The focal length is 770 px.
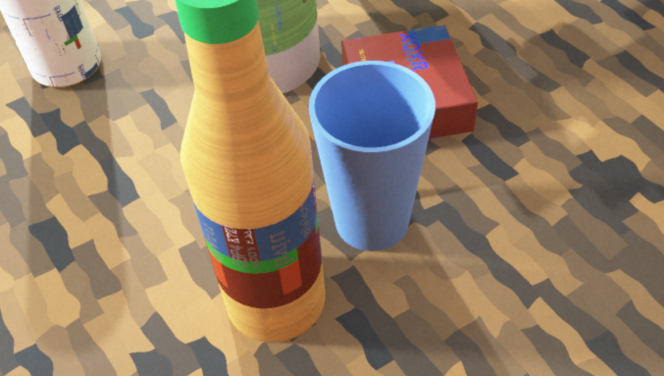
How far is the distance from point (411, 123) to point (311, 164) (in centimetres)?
10.4

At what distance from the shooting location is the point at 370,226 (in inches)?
18.00

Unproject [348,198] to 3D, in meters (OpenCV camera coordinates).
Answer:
(0.010, 0.006, 0.437)

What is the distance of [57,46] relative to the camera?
1.809ft

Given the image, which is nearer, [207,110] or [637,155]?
[207,110]

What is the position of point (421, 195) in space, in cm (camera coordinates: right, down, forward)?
(5.9, 0.5, 50.9)

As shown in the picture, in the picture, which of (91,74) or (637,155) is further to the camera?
(91,74)

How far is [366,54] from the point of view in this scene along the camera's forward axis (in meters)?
0.550

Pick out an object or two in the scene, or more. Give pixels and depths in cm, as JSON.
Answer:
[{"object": "bottle", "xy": [247, 159], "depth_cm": 32.9}, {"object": "cup", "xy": [372, 174], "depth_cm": 41.0}]

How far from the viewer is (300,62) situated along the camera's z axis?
1.840 ft

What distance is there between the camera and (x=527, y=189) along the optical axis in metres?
0.508

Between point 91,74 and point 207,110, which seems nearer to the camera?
point 207,110

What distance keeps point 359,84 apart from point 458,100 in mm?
103

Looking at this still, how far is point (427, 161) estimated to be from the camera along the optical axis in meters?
0.527

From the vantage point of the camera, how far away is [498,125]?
1.785 ft

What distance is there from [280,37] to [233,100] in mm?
230

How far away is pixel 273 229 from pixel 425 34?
25.7 centimetres

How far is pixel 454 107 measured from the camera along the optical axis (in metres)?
0.517
